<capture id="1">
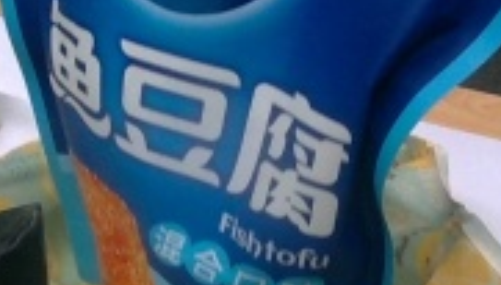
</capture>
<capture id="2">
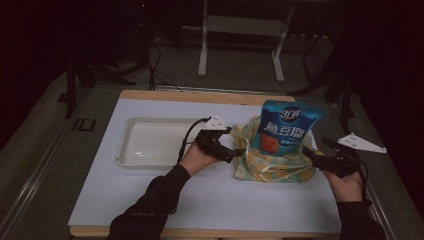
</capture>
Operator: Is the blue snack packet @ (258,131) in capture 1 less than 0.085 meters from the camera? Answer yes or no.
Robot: no
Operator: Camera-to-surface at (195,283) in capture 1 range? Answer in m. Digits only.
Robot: 0.191
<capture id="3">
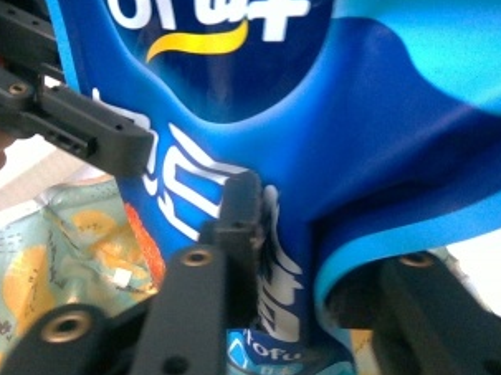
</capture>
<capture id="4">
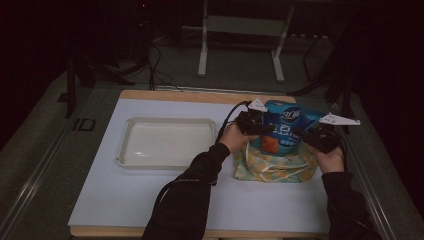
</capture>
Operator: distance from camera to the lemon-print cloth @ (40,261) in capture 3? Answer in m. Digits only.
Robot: 0.188
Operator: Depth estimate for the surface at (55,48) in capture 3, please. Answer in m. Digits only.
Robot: 0.152
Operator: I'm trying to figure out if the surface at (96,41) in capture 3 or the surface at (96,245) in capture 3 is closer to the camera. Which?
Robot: surface at (96,41) in capture 3
